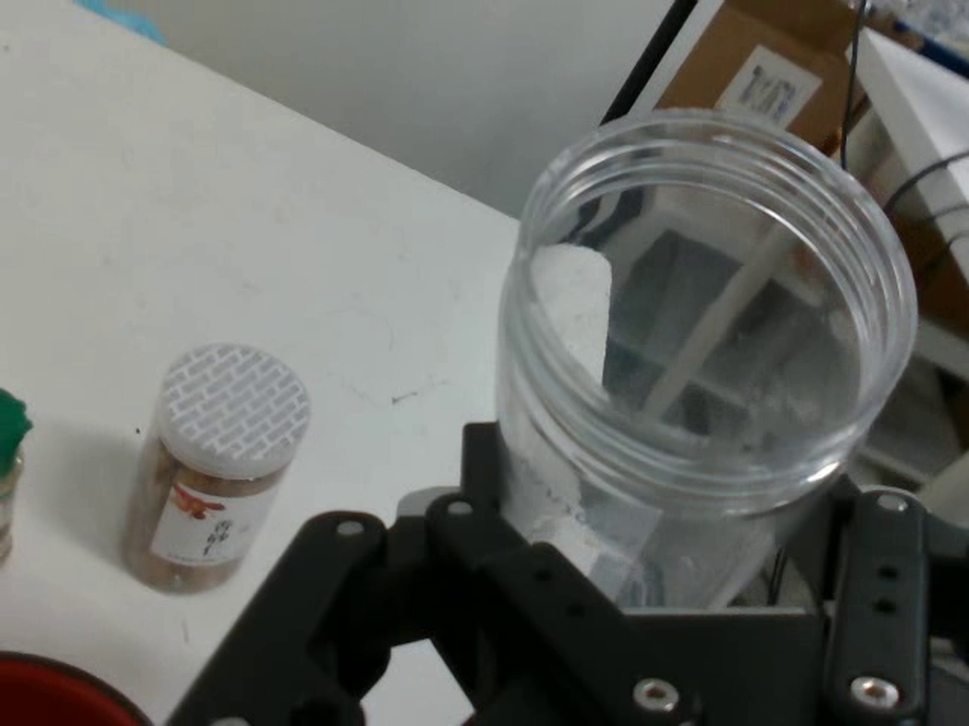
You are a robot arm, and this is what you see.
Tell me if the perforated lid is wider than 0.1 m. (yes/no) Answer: no
